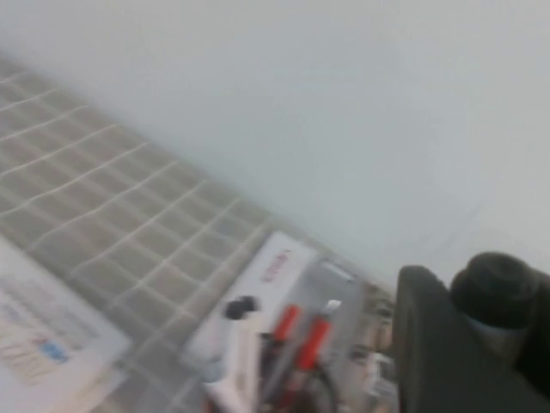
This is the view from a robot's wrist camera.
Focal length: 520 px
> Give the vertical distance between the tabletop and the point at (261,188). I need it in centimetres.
2.0
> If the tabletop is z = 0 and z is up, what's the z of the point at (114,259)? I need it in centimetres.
0.0
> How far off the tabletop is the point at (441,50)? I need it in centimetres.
26.7
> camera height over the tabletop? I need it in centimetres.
38.9
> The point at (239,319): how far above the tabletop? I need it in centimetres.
14.0
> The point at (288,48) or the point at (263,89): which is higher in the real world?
point at (288,48)
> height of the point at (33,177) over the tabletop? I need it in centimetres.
0.0
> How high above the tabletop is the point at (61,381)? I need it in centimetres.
2.7
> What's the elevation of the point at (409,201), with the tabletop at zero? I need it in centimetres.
10.8
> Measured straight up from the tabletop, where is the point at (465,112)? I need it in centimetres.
22.5
